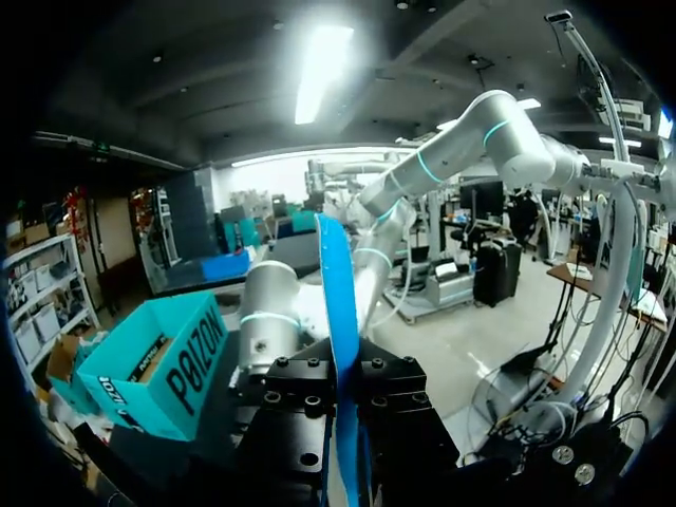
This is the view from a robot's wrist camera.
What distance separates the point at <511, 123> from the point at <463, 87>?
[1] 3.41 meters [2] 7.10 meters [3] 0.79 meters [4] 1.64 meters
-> [1] 3.41 meters
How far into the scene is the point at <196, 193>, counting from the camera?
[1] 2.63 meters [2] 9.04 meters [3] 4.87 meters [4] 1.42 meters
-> [4] 1.42 meters
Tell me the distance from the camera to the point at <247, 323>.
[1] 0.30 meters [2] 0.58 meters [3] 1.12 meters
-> [1] 0.30 meters
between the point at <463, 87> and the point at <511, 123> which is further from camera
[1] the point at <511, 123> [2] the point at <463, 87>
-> [2] the point at <463, 87>
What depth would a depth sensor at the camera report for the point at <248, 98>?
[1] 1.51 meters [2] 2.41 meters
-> [2] 2.41 meters
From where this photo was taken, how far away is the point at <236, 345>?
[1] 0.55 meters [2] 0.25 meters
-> [1] 0.55 meters
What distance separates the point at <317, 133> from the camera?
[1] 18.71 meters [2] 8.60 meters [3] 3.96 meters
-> [3] 3.96 meters
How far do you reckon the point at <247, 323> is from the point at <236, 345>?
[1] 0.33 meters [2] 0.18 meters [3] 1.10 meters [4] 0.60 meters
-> [1] 0.33 meters
